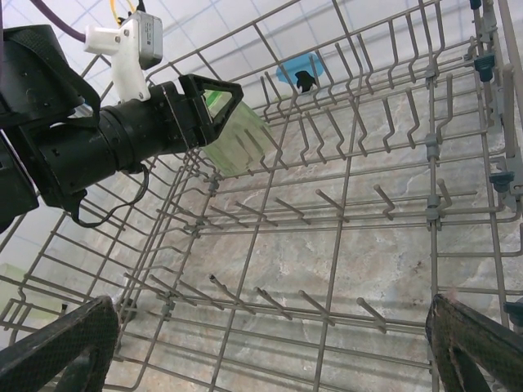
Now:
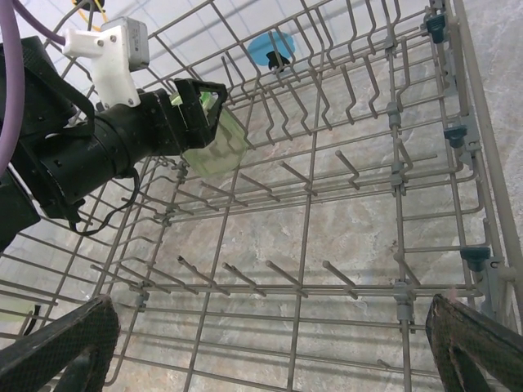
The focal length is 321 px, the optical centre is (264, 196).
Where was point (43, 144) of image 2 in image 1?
moved
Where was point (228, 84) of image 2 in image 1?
[263, 101]
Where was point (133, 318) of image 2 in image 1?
[158, 327]
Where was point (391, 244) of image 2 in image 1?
[423, 280]
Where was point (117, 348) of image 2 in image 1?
[140, 354]
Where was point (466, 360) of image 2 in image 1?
on the gripper
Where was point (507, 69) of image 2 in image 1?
out of view
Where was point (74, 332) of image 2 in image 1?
on the gripper
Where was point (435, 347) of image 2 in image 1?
on the gripper
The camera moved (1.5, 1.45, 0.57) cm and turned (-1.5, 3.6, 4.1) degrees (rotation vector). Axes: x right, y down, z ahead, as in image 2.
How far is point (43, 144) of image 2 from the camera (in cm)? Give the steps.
Match in image 1: it moved, so can't triangulate
Depth by eye ≈ 23.9 cm
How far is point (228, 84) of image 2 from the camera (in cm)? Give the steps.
Match in image 1: (263, 101)
Lens distortion: small
With the camera's turn undone = (263, 101) rotated by (1.5, -3.6, -4.1) degrees = (236, 93)
Disparity in y = 93 - 84 = 9 px, too small to triangulate
Depth by eye ≈ 62.4 cm
